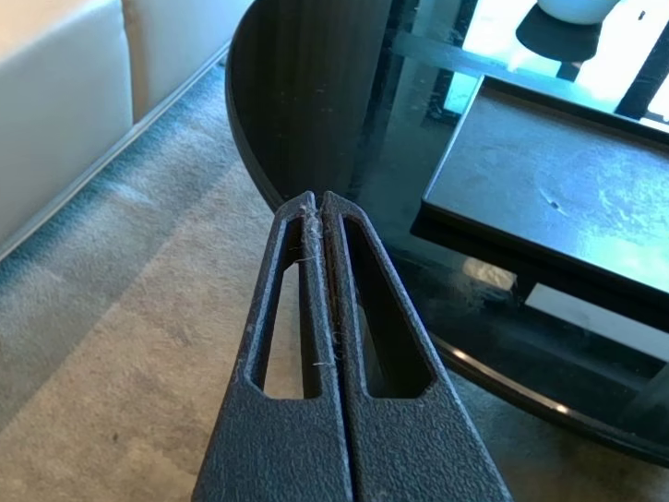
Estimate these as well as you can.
Please tell me the depth of the carpet at pixel (73, 386) as seen from the camera. Measure in cm.
Looks like 84.4 cm.
Please tell me the depth of pixel (448, 0) as seen from the camera. Measure in cm.
Looks like 85.3 cm.
Please tell me the depth of pixel (563, 73) as seen from the camera. Measure in cm.
Looks like 75.5 cm.
Please tell me the depth of pixel (625, 167) as seen from the camera. Measure in cm.
Looks like 61.8 cm.
Please tell me the depth of pixel (378, 33) as seen from the camera. Measure in cm.
Looks like 76.0 cm.
Please tell me the depth of pixel (555, 129) as seen from the camera. Measure in cm.
Looks like 64.9 cm.
please estimate depth for pixel (647, 379)
Measure in cm.
About 45.5 cm.
Length of the straight line joining the carpet at pixel (73, 386) and pixel (647, 379) in cm?
Somewhere around 72.4 cm.
